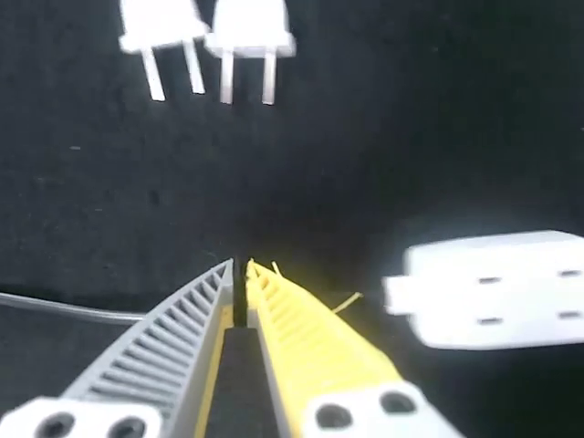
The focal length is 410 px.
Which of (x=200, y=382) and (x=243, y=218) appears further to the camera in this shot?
(x=243, y=218)

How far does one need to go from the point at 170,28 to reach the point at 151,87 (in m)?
0.020

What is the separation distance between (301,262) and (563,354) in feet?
0.290

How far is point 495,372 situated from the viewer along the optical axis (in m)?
0.133

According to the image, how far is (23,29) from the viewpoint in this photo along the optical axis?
129 millimetres

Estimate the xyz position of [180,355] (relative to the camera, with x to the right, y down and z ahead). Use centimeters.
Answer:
(-2.1, 3.0, 8.6)

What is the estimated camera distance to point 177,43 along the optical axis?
4.99 inches

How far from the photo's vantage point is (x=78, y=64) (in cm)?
12.9

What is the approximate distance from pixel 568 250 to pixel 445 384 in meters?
0.056

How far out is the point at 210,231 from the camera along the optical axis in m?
0.133

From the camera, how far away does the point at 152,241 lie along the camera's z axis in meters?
0.133

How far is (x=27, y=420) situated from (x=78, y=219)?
79mm

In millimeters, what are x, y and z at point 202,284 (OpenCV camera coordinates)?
(-22, 19, 113)

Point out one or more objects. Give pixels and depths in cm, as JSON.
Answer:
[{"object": "white outlet strip", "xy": [497, 287], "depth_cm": 11.1}]

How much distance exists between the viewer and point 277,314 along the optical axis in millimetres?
101

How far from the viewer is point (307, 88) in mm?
129

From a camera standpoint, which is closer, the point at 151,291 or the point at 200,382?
the point at 200,382
